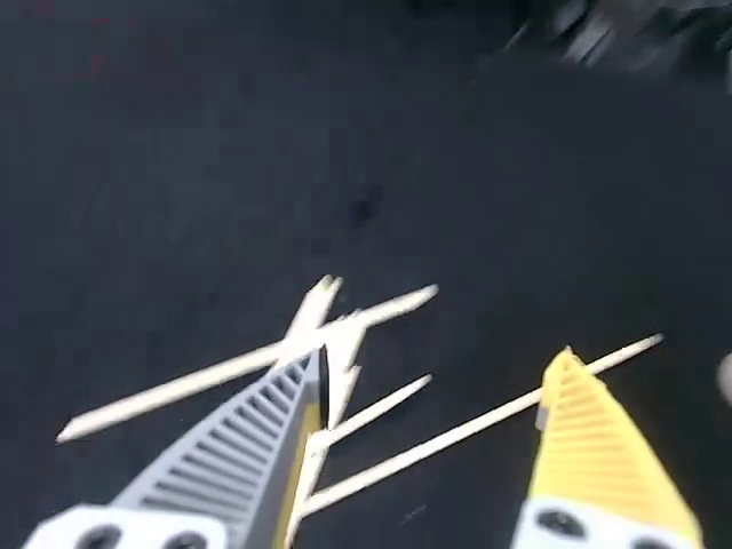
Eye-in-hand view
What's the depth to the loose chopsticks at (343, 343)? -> 11.0 inches.
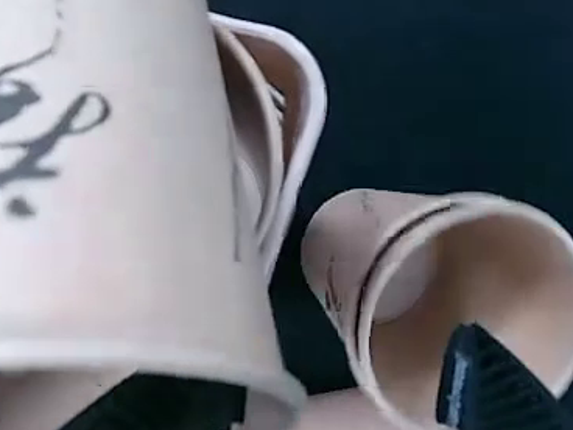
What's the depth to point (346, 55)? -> 12.1 inches.
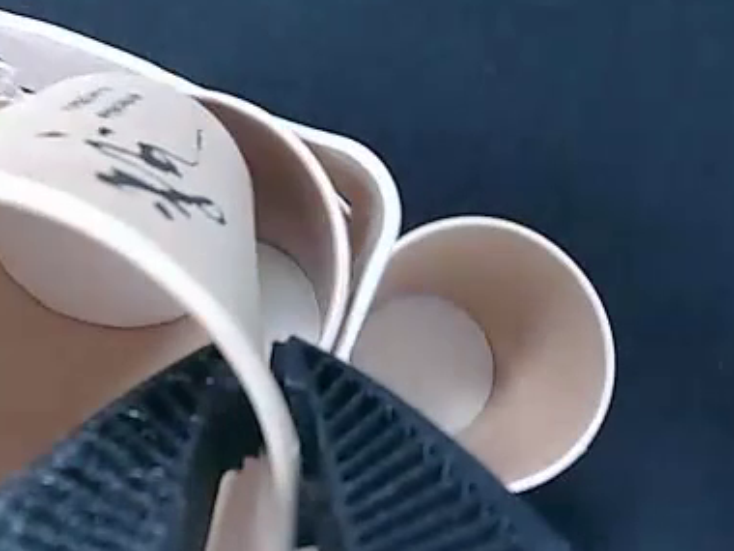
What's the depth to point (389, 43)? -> 13.4 inches.
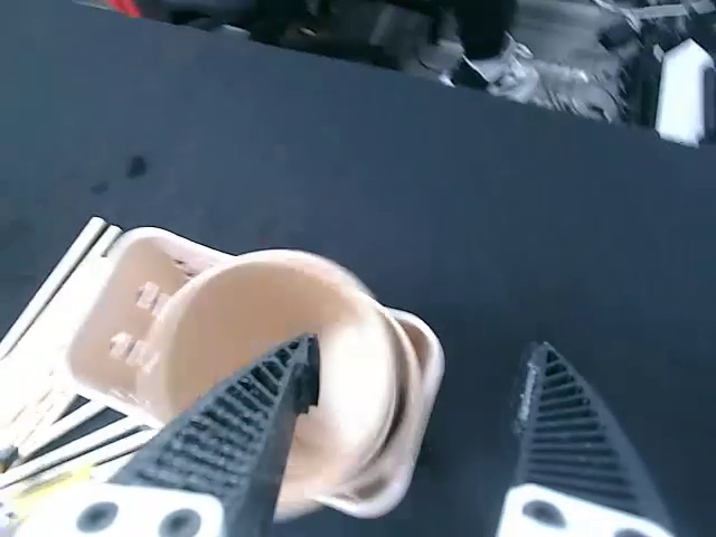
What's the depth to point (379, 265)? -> 14.9 inches.
